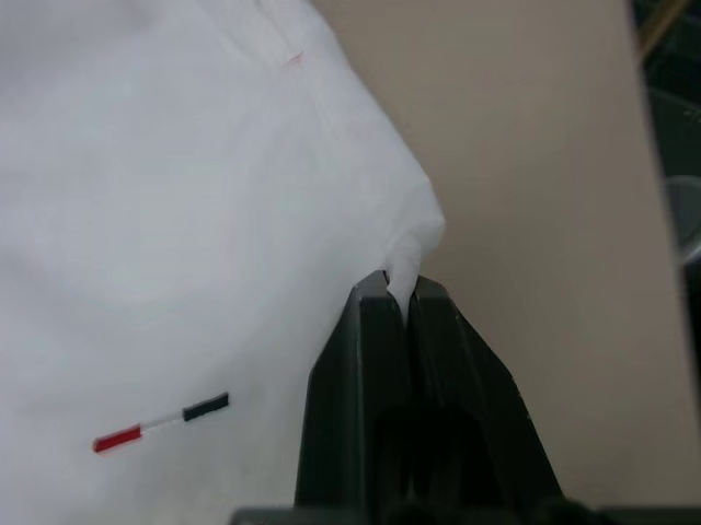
pixel x=529, y=446 camera range = 6 cm
distance pixel x=529, y=446 to pixel x=438, y=294 = 3 cm
distance from camera to pixel x=438, y=294 = 8 cm
camera depth of pixel x=368, y=289 = 8 cm
pixel x=438, y=337 distance to camera = 7 cm
